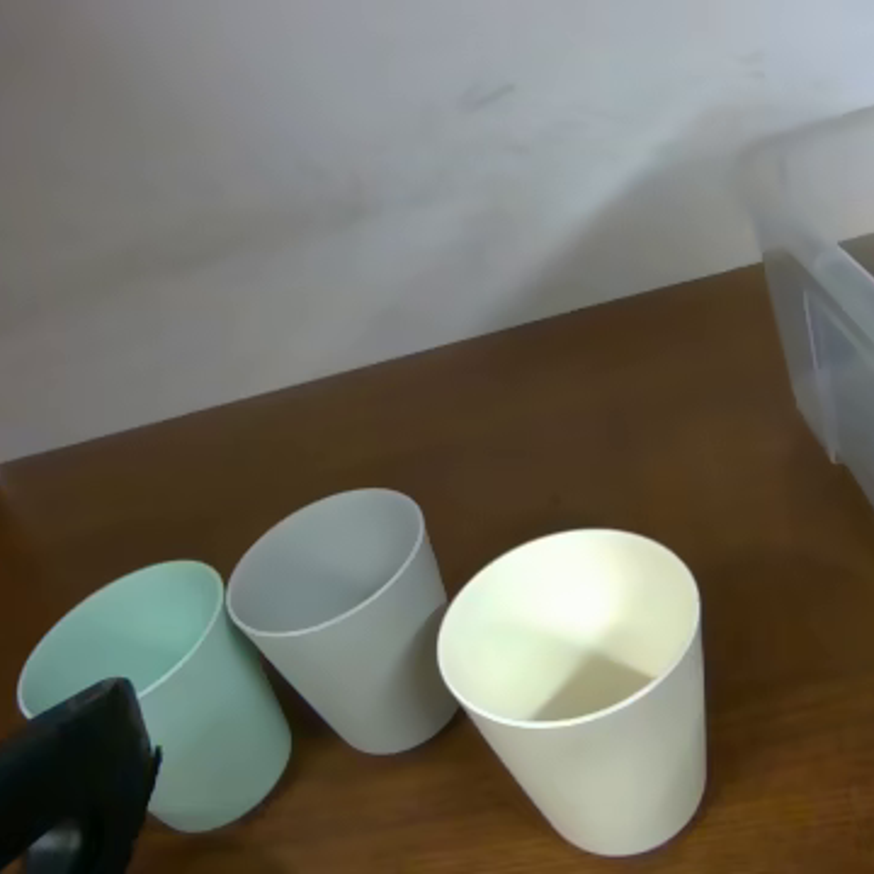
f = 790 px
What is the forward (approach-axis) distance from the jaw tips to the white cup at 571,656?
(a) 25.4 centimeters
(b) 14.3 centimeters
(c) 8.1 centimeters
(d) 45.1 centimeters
b
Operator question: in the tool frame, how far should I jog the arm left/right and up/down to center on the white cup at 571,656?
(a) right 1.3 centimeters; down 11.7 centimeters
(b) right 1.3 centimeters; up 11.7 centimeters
a
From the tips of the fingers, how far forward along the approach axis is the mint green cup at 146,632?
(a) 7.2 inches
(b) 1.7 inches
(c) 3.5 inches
a
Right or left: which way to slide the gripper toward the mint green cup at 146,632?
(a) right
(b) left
b
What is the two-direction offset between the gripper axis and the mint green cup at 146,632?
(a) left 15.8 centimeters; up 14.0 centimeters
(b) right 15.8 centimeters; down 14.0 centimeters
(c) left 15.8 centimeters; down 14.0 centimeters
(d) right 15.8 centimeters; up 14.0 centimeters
c
